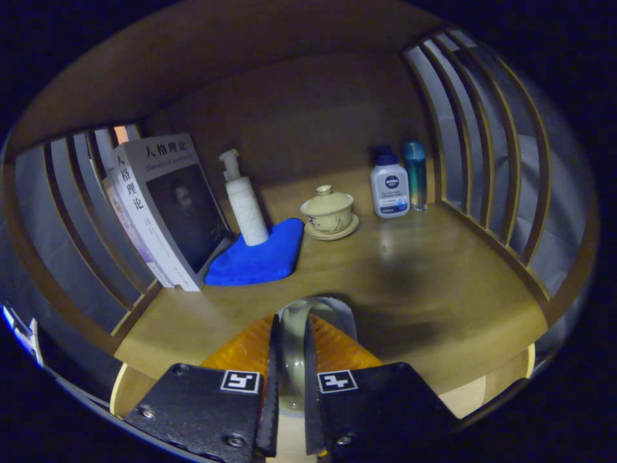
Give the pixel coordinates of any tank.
no tank in this image
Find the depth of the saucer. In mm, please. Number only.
304
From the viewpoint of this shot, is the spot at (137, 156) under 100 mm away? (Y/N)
N
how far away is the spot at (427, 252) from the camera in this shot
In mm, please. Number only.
236
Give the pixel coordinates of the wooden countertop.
(430, 283)
